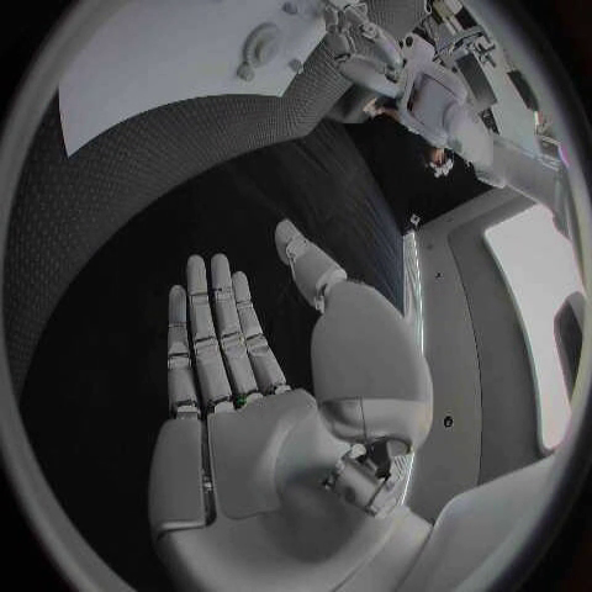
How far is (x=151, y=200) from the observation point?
0.21 meters

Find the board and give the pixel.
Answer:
(162, 62)

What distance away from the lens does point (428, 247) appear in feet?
6.85

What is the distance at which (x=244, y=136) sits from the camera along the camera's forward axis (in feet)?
1.02

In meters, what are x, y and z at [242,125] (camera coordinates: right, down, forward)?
(-0.103, -0.285, 0.268)

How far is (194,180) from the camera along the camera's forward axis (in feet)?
0.93

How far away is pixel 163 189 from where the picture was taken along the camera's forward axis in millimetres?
218

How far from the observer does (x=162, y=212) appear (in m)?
0.23

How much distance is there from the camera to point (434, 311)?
1638 millimetres

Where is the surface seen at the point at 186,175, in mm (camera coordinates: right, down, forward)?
(-204, -186, 252)

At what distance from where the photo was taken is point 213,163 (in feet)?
0.99

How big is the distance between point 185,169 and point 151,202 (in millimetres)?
80
